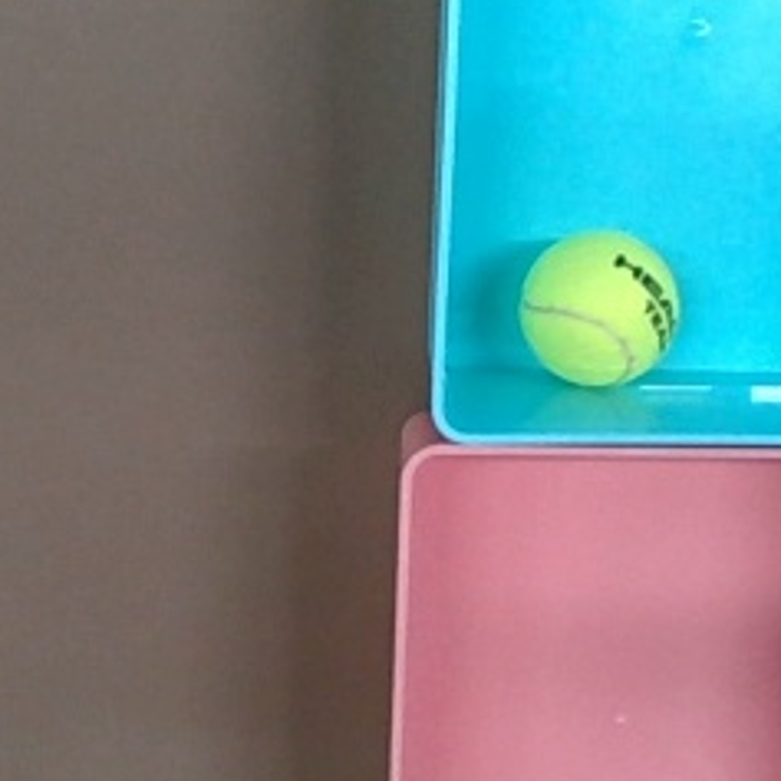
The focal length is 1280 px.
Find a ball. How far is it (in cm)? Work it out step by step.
Pixel: (598, 308)
Endpoints: (519, 309), (680, 309)
Apparent span = 680 - 519 = 161 px
Physical span ≈ 6.8 cm
Distance from the camera = focal length · physical span / apparent span = 1280 · 6.8 / 161 = 54.1 cm
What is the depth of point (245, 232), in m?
0.57
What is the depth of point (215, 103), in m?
0.56
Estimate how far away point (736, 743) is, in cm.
63.6
